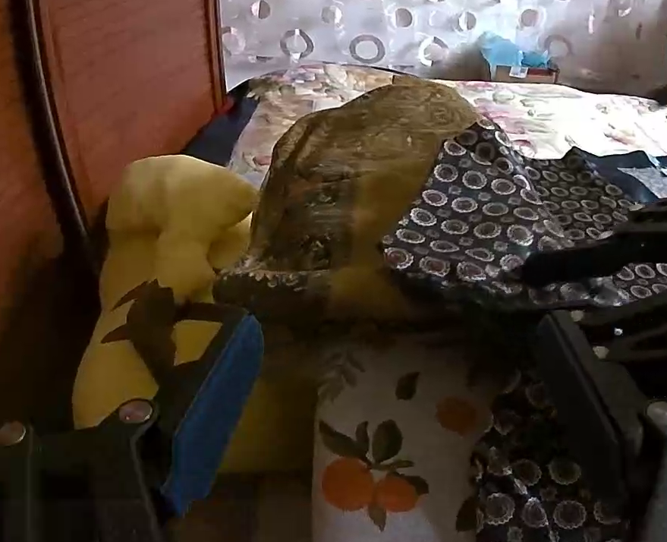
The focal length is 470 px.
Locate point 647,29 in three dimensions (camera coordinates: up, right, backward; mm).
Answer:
(1149, 1523, -1696)

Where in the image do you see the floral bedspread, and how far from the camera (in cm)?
(562,118), 117.8 cm

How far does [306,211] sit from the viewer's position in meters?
0.312

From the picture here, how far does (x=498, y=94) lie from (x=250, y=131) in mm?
791

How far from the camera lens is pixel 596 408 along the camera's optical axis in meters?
0.075

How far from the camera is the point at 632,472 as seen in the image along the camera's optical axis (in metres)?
0.062

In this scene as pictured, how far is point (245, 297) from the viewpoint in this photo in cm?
25.6

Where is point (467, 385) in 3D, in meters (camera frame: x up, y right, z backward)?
(-0.061, 0.068, -0.234)

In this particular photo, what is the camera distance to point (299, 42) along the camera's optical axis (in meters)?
1.960

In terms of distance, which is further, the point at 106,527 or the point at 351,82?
the point at 351,82

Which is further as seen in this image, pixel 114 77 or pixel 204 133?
pixel 204 133

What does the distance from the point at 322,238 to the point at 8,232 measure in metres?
0.486

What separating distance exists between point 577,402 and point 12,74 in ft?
2.207

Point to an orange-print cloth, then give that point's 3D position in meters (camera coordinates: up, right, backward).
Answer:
(394, 490), at (-0.100, 0.024, -0.195)

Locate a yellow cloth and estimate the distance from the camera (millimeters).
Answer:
(161, 238), 437 millimeters

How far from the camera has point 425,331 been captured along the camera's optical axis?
25.7 centimetres

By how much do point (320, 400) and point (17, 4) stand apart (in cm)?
61.0

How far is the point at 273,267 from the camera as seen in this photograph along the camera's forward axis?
11.40 inches

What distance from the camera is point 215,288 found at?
0.851 feet

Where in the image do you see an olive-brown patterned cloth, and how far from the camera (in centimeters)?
[350, 162], 35.6 centimeters
